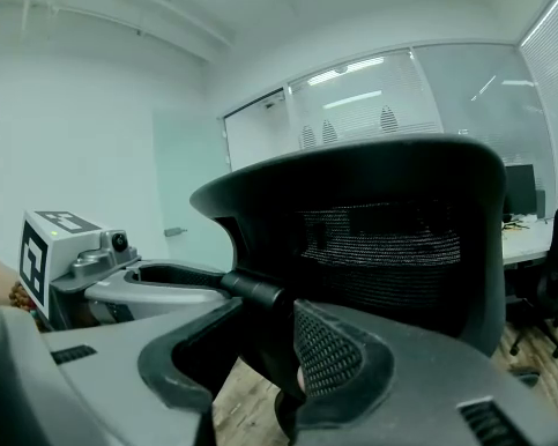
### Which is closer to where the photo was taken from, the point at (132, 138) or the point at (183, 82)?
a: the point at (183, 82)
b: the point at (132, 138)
b

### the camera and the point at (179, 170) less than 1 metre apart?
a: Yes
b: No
b

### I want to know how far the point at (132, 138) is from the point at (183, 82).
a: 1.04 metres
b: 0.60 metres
a

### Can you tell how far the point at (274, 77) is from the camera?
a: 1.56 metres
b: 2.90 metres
a

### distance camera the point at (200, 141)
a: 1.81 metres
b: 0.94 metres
a

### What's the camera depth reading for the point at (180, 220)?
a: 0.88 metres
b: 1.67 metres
b

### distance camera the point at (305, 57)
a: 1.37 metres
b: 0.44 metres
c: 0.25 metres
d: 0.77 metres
a

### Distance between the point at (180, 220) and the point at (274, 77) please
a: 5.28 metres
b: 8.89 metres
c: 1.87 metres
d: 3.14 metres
c

